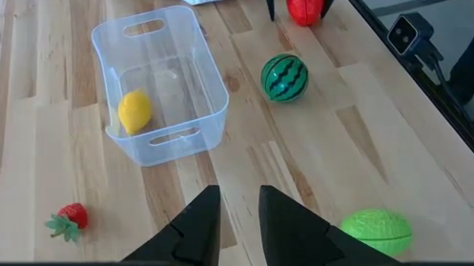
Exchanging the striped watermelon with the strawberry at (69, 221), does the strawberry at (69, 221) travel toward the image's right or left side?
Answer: Right
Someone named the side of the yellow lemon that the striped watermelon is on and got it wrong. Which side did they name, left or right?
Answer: Left
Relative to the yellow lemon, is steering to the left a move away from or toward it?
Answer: Toward
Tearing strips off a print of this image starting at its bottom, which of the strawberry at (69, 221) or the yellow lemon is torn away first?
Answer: The strawberry
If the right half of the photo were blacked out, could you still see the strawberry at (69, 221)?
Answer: Yes
